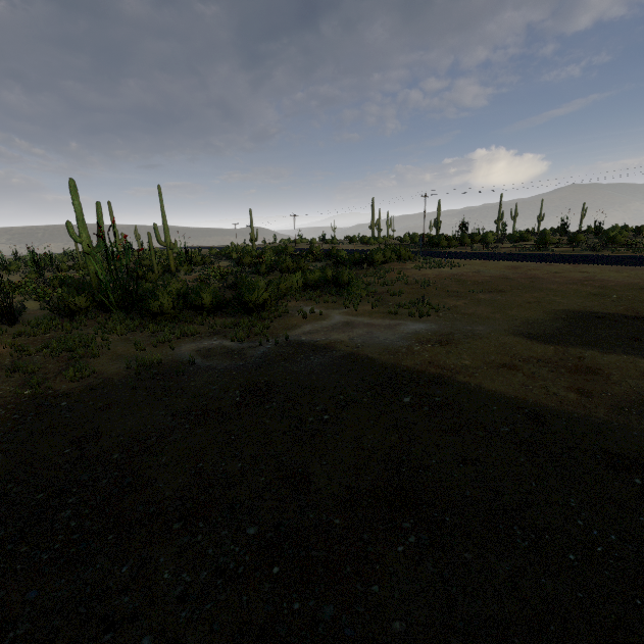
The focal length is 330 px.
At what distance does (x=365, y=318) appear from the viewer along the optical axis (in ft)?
50.7

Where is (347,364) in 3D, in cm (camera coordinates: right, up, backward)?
(79, -133, -1008)

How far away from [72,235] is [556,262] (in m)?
34.6

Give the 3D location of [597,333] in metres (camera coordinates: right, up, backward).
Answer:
(9.57, -0.39, -11.33)

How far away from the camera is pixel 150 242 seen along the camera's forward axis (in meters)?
33.8

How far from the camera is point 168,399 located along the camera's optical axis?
8559mm

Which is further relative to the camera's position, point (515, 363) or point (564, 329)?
point (564, 329)

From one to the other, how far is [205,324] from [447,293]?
1381cm

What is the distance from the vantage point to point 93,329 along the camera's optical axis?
15398mm

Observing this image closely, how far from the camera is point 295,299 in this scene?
2107 centimetres

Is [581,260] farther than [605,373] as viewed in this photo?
Yes

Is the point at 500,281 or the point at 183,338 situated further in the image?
the point at 500,281

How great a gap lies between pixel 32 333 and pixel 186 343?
318 inches

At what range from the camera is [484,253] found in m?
38.4

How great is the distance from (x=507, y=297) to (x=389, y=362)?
10999 mm

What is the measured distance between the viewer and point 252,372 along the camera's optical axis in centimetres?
1003

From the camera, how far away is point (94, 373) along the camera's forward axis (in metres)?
10.8

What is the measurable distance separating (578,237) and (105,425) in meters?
54.5

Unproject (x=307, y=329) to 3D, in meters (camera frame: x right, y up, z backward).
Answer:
(-0.63, -0.32, -14.42)

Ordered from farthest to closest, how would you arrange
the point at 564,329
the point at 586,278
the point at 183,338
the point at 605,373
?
1. the point at 586,278
2. the point at 183,338
3. the point at 564,329
4. the point at 605,373

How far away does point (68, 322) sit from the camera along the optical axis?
55.9 ft

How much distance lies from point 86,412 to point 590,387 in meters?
12.4

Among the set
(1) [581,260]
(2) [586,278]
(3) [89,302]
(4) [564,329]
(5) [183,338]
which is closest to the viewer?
(4) [564,329]
